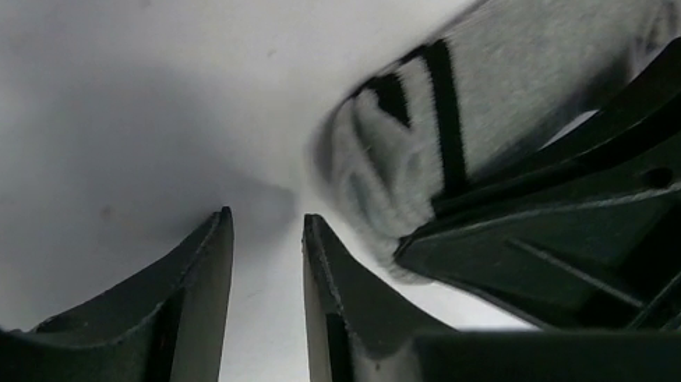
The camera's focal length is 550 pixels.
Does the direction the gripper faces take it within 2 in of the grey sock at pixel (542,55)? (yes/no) no
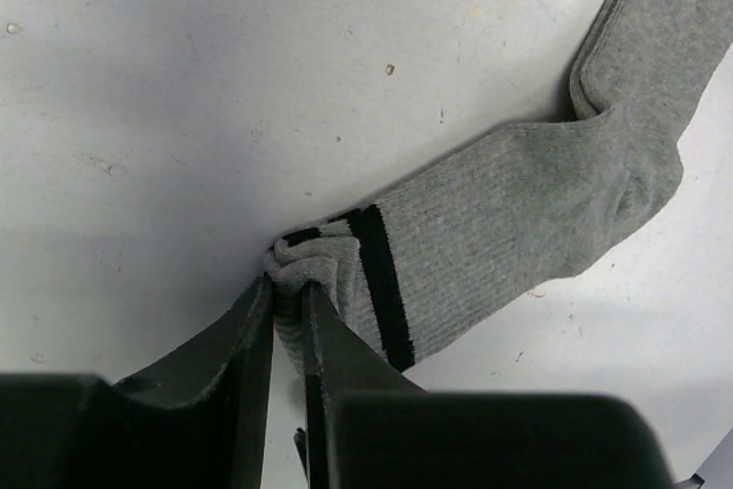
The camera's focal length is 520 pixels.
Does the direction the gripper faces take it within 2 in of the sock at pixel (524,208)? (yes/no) no
